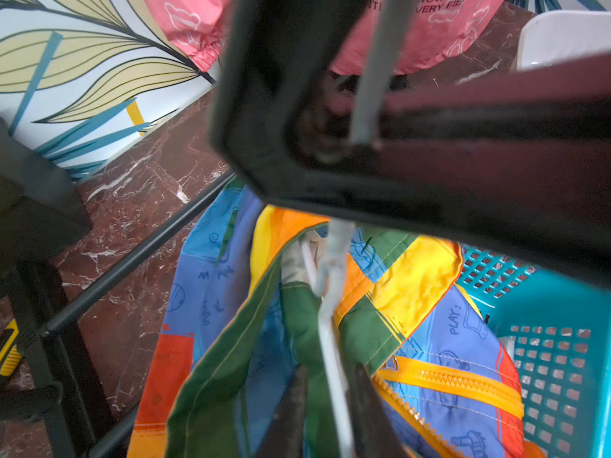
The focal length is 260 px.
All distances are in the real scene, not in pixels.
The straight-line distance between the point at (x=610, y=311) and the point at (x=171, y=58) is 25.3 inches.
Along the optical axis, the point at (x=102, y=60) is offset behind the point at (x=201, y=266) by 9.1 inches.
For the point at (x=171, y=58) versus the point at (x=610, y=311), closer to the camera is the point at (x=610, y=311).
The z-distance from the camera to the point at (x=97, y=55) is 16.5 inches.
